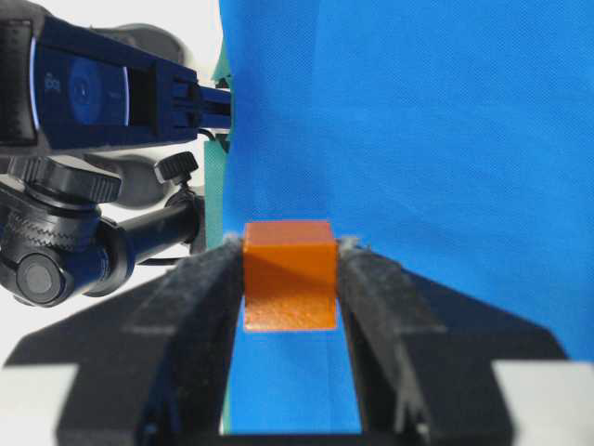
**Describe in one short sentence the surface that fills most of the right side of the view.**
It is a surface covered with blue cloth.

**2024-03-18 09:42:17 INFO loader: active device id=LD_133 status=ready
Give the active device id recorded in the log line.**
LD_133

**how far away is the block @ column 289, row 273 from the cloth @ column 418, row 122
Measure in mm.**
220

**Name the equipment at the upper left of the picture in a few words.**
a black camera on a mount

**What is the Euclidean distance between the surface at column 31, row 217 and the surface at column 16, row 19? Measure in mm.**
119

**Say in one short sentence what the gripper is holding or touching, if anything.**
The gripper has a small orange block between its fingers.

